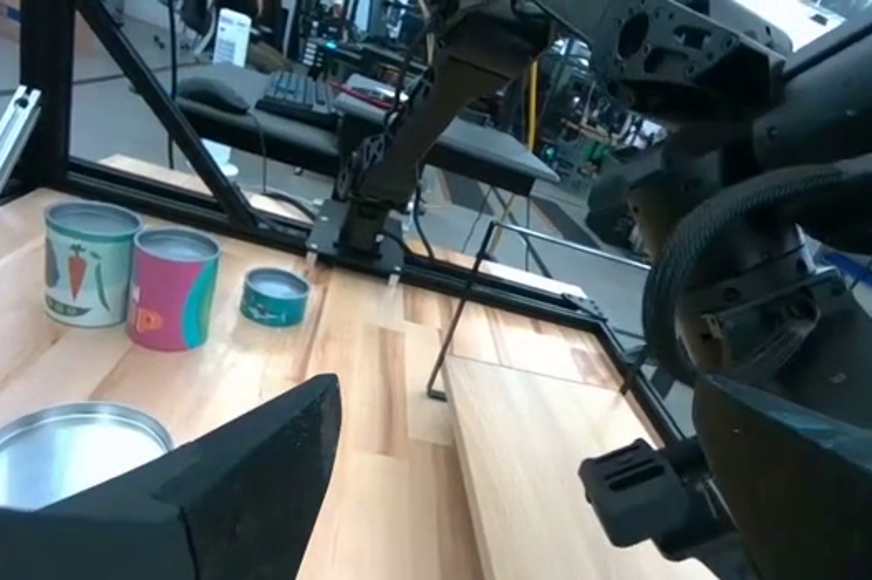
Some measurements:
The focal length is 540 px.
Which side of the fingers is the can near <174, 251> on, and how far over in millimeters?
256 to the left
How far ahead of the fingertips is the can near <174, 251>, measured along the gripper's pointing direction in millimeters? Just the number.
325
